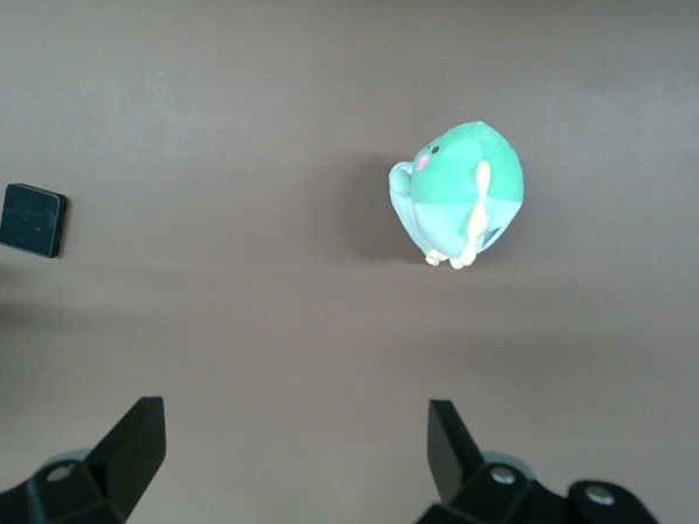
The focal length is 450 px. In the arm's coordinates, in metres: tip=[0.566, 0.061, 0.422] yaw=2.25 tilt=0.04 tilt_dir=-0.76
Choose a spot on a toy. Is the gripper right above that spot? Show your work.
Toy: pixel (458, 195)
Going straight down, the gripper lands at: (332, 253)
Error right in the picture: about 0.117 m
Error up in the picture: about 0.074 m
Picture right, in the arm's axes = (cos(yaw), sin(yaw)) = (cos(2.25), sin(2.25)) = (-0.628, 0.778)
Picture up, in the arm's axes = (-sin(yaw), cos(yaw)) = (-0.778, -0.628)
Move = error right * picture right + error up * picture up = 0.117 * (-0.628, 0.778) + 0.074 * (-0.778, -0.628) = (-0.131, 0.045) m
Target = tip + move = (0.566, 0.061) + (-0.131, 0.045) = (0.435, 0.106) m
Distance to move = sqrt((-0.131)^2 + 0.045^2) = 0.139 m
Lined up (within 0.02 m)? 0.139 >= 0.02, so no
